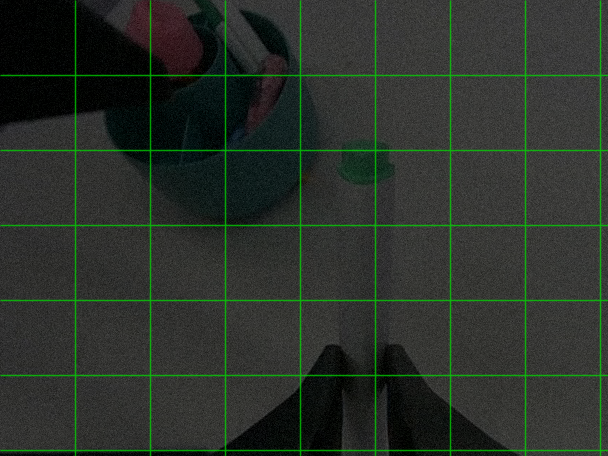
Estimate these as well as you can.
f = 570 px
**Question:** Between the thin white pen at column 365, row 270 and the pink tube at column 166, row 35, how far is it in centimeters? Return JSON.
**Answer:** {"result_cm": 29.2}

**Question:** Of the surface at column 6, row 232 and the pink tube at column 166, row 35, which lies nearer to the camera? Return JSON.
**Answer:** {"result": "pink tube at column 166, row 35"}

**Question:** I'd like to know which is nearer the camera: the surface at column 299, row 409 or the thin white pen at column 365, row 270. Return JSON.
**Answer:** {"result": "surface at column 299, row 409"}

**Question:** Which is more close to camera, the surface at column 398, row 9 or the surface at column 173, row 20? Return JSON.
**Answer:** {"result": "surface at column 173, row 20"}

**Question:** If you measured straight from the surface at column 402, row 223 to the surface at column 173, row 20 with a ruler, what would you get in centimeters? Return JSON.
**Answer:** {"result_cm": 20.7}

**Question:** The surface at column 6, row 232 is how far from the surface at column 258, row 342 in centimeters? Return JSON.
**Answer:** {"result_cm": 28.7}

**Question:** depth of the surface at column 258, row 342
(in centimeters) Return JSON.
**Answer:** {"result_cm": 41.7}

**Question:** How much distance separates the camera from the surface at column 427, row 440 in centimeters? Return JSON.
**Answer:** {"result_cm": 8.0}

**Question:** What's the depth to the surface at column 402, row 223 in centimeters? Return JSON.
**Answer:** {"result_cm": 42.7}

